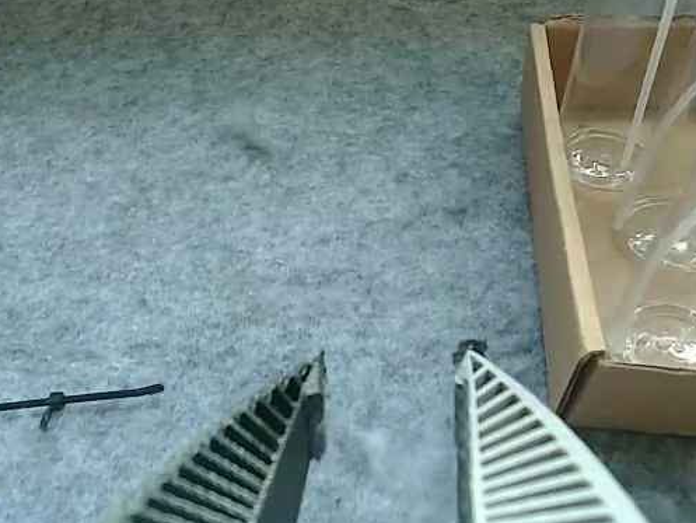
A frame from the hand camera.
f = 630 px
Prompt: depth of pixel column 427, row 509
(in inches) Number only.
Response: 6.8

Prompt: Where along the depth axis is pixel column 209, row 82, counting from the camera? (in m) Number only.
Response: 0.305

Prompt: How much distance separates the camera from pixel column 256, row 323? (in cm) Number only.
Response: 21.5

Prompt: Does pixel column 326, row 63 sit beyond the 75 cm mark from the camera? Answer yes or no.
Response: no

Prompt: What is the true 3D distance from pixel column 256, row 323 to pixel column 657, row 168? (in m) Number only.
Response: 0.165

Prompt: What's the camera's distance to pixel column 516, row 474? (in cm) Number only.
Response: 8.7

